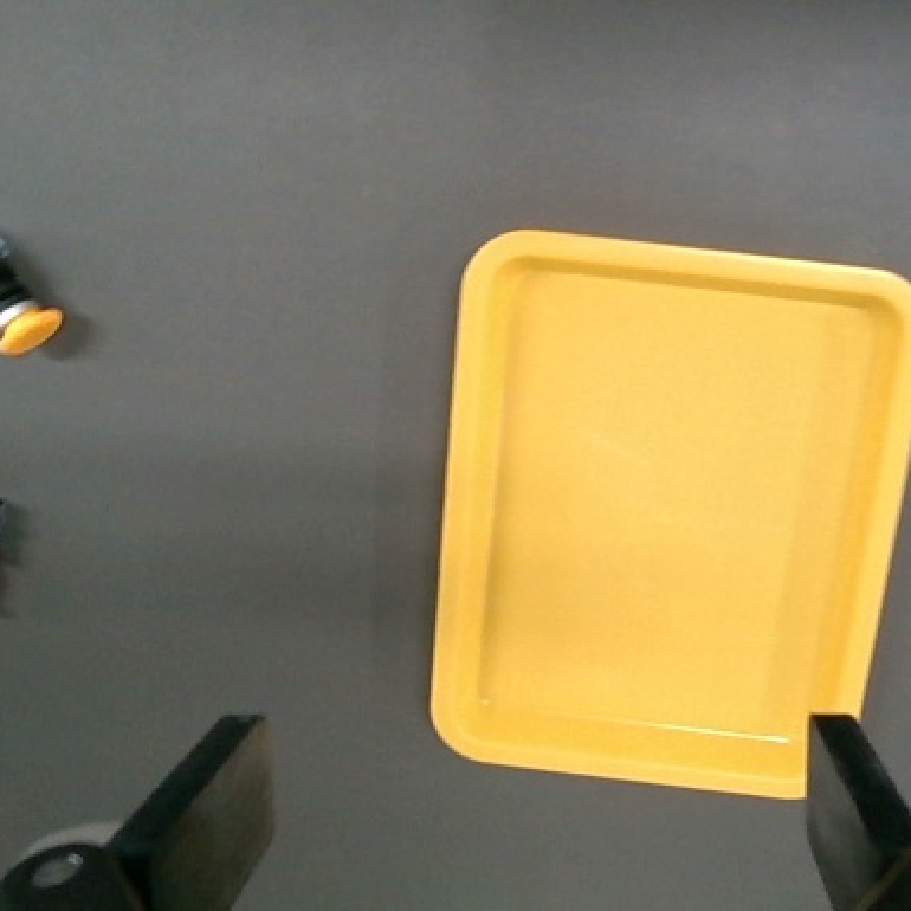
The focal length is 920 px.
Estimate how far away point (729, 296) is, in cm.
53.8
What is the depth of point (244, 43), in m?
0.53
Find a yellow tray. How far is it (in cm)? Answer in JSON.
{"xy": [682, 422], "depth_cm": 55.6}
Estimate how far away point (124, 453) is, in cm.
58.4
